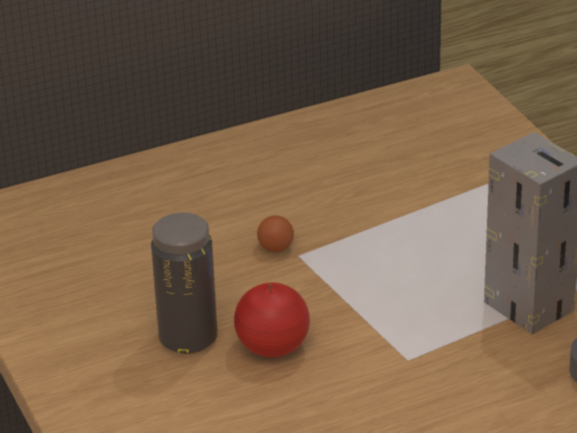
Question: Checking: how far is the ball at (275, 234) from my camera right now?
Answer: approx. 225 cm

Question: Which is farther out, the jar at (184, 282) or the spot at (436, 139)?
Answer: the spot at (436, 139)

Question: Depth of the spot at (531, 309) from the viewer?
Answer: approx. 212 cm

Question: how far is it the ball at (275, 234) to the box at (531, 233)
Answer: approx. 33 cm

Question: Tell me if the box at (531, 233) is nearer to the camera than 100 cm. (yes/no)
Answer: no

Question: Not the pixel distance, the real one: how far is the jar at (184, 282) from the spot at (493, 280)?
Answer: approx. 35 cm

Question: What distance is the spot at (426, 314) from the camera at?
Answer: approx. 217 cm

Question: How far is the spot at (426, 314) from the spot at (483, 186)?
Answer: approx. 26 cm

